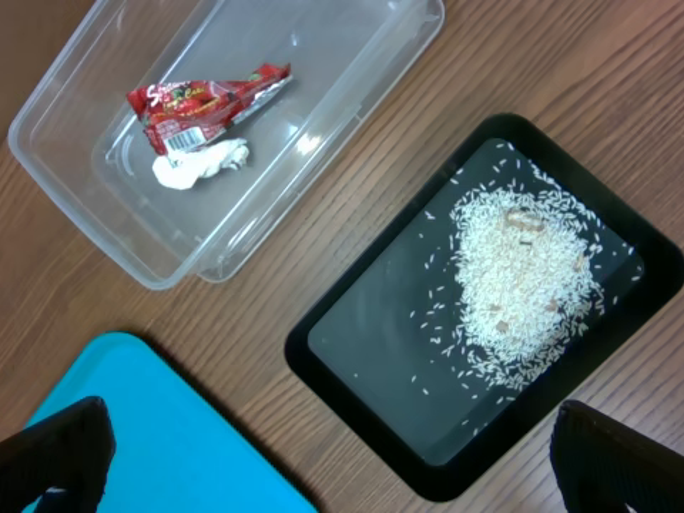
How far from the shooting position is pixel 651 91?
372 millimetres

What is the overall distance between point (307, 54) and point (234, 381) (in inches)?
12.24

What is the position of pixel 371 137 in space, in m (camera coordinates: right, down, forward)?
(0.026, -0.106, 0.412)

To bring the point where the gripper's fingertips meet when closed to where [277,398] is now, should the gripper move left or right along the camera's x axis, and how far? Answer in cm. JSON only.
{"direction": "left", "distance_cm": 5.8}

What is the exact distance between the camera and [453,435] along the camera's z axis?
407 mm

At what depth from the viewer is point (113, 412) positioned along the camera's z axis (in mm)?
461

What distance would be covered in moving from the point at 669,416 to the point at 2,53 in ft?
2.144

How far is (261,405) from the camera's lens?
1.431ft

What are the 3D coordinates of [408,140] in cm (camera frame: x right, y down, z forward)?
(5.8, -10.2, 40.6)

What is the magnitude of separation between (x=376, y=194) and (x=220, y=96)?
156mm

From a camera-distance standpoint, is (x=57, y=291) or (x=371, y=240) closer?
(x=371, y=240)

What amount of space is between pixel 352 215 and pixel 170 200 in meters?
0.177

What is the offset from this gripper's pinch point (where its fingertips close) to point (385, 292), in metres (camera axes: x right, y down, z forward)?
(0.041, -0.002, 0.317)

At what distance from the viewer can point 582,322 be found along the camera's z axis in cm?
38.5

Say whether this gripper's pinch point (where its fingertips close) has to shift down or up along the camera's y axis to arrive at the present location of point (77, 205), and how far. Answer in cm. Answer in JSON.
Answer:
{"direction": "up", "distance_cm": 7.4}

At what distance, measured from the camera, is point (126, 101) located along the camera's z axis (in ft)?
1.403

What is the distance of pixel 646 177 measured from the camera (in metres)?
0.374

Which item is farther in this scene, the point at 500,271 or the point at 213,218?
the point at 213,218

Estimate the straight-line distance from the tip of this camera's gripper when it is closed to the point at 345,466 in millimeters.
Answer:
364

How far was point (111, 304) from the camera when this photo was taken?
46.1 centimetres

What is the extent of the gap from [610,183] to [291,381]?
1.059ft

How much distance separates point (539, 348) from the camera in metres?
0.391

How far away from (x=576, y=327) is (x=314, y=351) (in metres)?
0.225

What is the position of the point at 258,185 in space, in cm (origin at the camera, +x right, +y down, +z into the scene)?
(-6.7, -5.7, 37.1)

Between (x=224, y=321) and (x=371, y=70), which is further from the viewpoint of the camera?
(x=224, y=321)
